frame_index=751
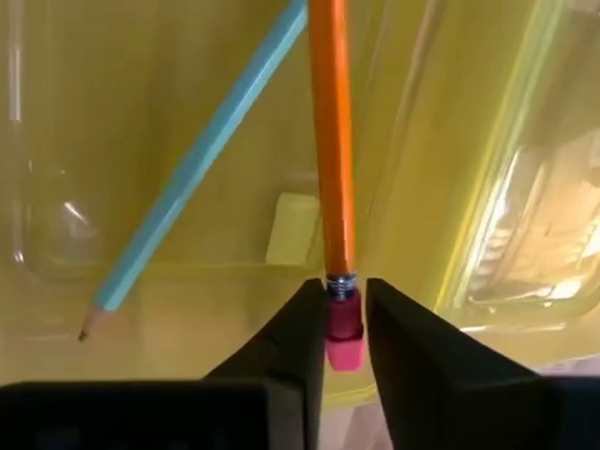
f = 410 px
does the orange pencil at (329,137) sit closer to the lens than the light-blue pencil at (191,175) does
Yes
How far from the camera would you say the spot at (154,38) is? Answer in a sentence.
The spot at (154,38) appears at a camera distance of 0.107 m.
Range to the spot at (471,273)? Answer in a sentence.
The spot at (471,273) appears at a camera distance of 0.168 m.
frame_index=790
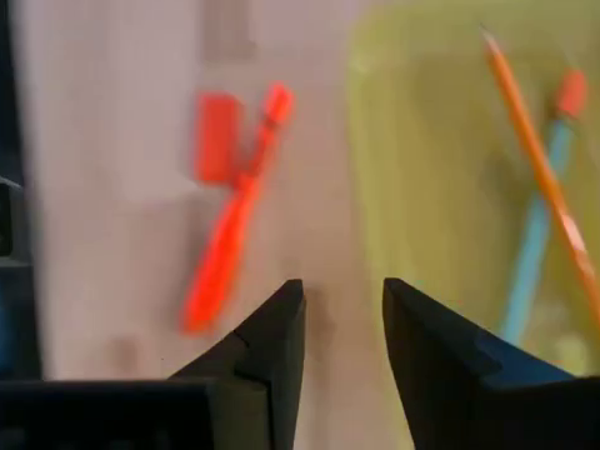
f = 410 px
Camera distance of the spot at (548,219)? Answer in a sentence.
In camera coordinates, the spot at (548,219) has a depth of 0.200 m.
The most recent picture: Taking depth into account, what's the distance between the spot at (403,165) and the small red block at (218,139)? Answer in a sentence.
The spot at (403,165) and the small red block at (218,139) are 0.099 m apart.
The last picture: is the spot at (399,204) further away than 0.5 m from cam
No
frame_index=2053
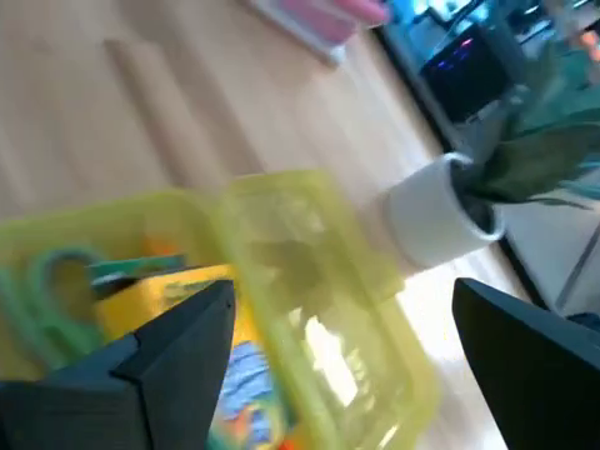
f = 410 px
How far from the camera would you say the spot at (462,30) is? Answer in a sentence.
From the viewpoint of this photo, the spot at (462,30) is 2.505 m away.
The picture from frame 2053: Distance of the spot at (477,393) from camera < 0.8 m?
Yes
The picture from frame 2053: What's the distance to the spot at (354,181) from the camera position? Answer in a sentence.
Relative to the camera, the spot at (354,181) sits at a depth of 0.409 m.
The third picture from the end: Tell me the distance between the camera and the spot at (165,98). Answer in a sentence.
The spot at (165,98) sits 0.112 m from the camera.
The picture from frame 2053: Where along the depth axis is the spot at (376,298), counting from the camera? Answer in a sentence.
Relative to the camera, the spot at (376,298) sits at a depth of 0.357 m.
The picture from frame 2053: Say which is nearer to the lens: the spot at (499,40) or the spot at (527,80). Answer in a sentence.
Of the spot at (527,80) and the spot at (499,40), the one nearer the lens is the spot at (527,80).
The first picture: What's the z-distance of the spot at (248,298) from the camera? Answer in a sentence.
From the lens, the spot at (248,298) is about 0.140 m away.
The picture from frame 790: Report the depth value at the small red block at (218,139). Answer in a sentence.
The small red block at (218,139) appears at a camera distance of 0.218 m.
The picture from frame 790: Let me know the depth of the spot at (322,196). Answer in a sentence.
Looking through the camera, the spot at (322,196) is about 0.213 m away.
